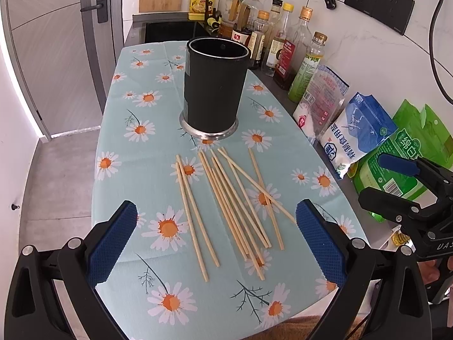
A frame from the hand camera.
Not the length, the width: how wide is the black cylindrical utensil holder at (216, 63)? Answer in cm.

9.8 cm

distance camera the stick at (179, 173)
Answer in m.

0.314 m

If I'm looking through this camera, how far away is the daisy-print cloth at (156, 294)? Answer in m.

0.187 m

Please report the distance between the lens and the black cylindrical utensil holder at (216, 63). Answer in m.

0.267 m

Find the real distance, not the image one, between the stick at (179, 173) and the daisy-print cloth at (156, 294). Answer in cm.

19.1 cm

